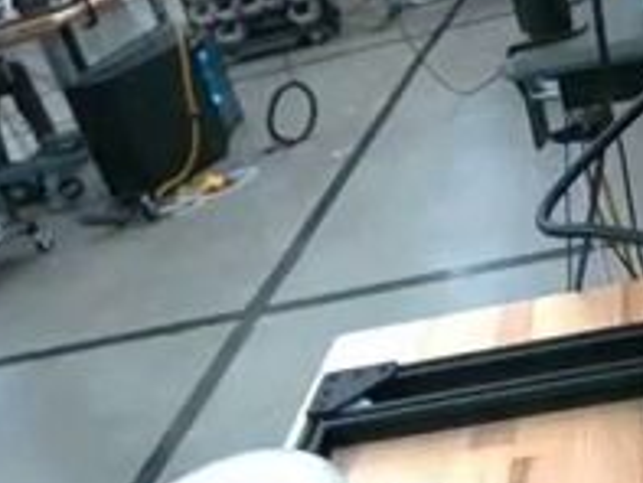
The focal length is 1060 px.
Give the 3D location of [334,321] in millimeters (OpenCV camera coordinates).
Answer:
(49, 233, 3065)

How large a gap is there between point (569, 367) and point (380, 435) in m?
0.146

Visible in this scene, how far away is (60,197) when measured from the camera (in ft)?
16.237

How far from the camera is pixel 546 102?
3.585 ft

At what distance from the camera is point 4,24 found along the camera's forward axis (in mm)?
4488

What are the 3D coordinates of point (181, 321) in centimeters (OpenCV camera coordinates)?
(-42.1, 25.9, 343.9)

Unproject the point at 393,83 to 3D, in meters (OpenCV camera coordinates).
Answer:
(0.370, -0.755, 5.234)

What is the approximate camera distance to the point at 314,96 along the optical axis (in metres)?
5.331

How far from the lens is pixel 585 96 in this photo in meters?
1.036

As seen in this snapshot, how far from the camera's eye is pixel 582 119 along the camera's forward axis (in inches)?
43.42

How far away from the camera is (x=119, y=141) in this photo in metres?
4.493

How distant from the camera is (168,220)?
14.559ft

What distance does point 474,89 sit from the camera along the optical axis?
474.0 centimetres
